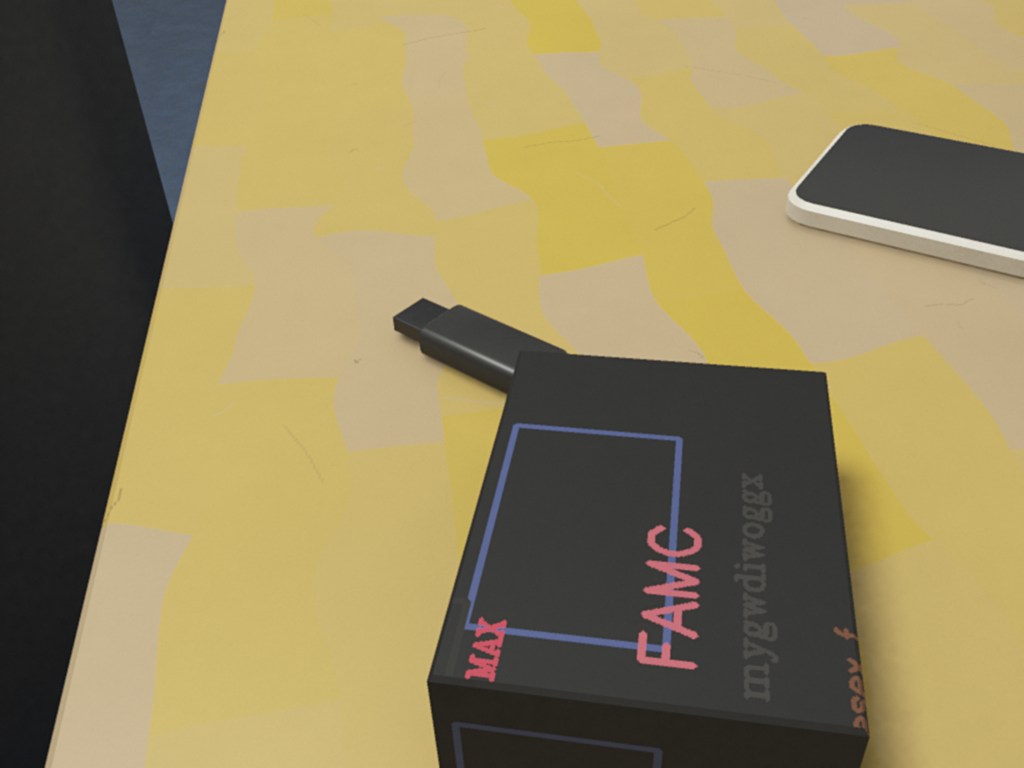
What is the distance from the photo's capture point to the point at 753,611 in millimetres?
160

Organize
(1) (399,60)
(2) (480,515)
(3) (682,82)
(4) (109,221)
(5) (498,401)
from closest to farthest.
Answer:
(2) (480,515) < (5) (498,401) < (3) (682,82) < (1) (399,60) < (4) (109,221)

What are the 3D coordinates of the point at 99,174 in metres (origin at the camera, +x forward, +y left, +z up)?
(0.928, 0.379, 0.193)

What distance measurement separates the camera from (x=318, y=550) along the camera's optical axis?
21.2cm

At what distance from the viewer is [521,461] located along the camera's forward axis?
19.0cm

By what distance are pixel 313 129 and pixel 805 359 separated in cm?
21.6

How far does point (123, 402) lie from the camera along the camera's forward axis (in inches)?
36.04

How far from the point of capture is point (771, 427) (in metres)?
0.195

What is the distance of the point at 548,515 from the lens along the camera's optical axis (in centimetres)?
17.8

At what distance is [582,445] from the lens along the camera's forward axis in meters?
0.193

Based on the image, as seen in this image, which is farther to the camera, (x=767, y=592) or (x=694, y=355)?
(x=694, y=355)

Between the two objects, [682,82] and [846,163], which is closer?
[846,163]

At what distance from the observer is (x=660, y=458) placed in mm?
189

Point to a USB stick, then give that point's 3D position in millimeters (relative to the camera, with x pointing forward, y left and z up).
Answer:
[468,341], at (255, 11, 11)

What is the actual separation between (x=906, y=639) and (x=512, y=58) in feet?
1.049

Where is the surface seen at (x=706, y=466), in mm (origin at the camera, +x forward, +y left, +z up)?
(187, -36, -15)

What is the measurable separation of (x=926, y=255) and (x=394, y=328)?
156 millimetres

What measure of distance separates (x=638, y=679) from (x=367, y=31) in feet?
1.286
